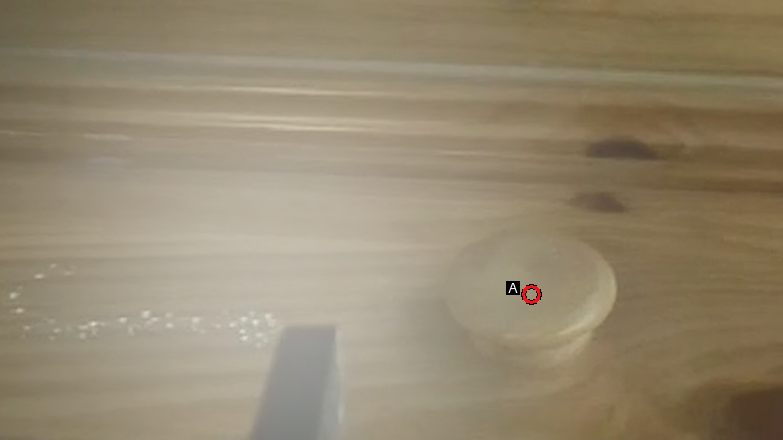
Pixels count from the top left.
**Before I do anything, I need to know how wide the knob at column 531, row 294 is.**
4.3 cm

